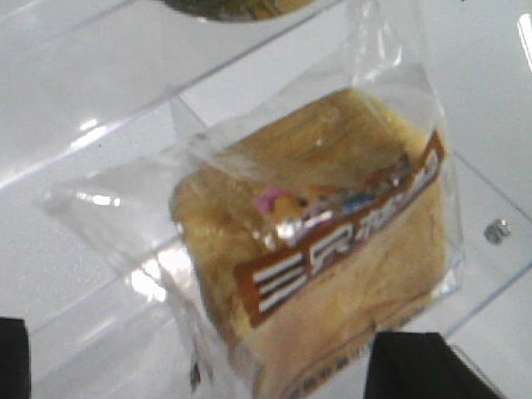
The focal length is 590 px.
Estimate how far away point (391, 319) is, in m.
0.186
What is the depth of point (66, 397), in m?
0.293
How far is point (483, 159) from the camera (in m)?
0.377
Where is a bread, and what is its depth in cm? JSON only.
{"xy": [318, 247], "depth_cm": 14.7}
